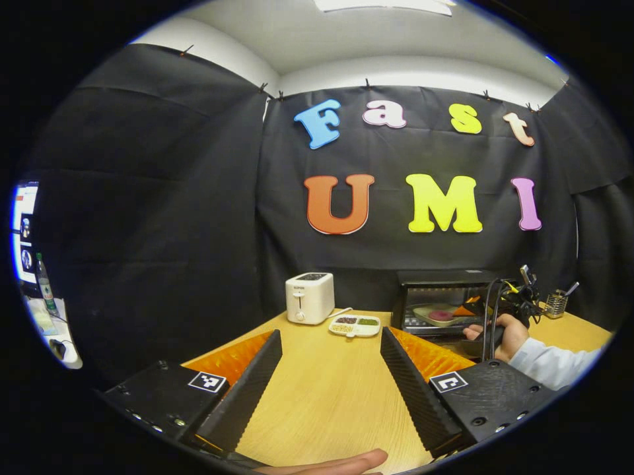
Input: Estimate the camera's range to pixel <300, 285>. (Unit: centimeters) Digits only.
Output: 59
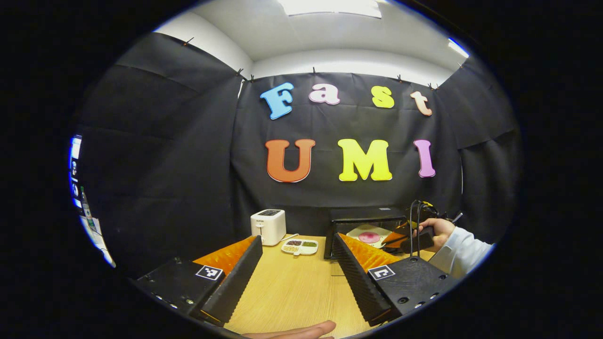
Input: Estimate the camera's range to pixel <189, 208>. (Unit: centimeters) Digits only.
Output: 62
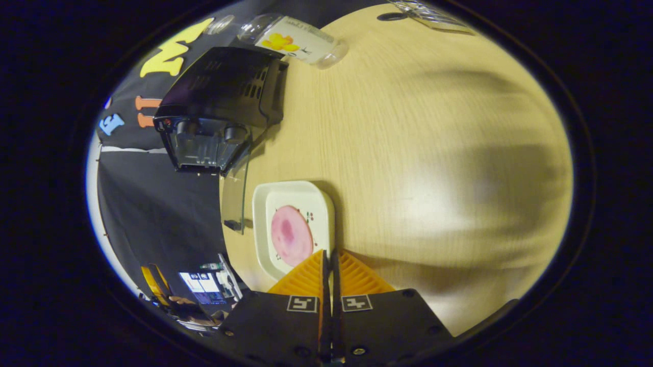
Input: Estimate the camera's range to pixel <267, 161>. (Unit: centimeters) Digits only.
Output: 27
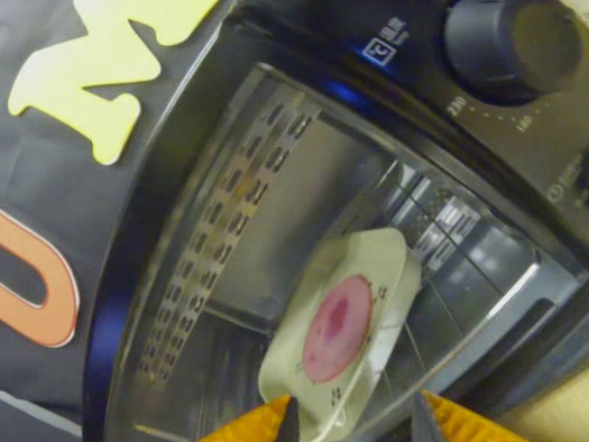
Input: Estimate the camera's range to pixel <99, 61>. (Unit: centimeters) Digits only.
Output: 40
